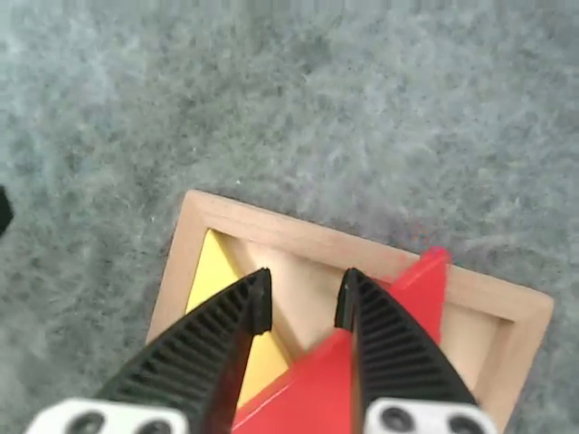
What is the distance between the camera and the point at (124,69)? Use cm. That's 13.1 centimetres.
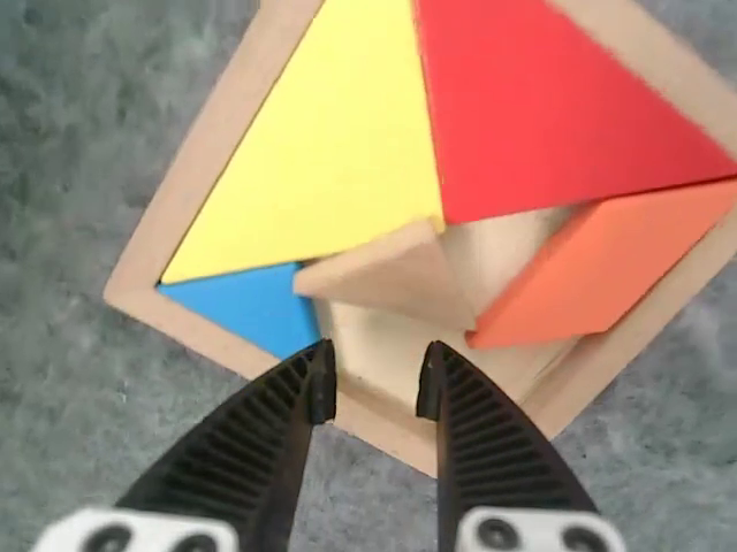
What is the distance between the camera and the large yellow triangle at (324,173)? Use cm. That's 11.6 centimetres.
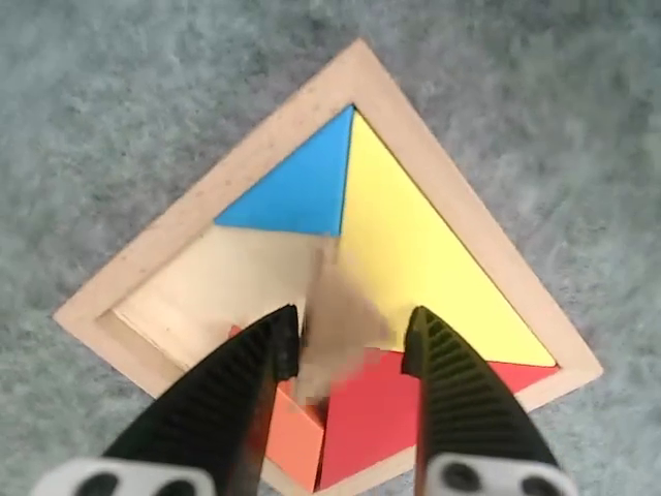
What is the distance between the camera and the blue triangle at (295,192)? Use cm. That's 11.8 centimetres.
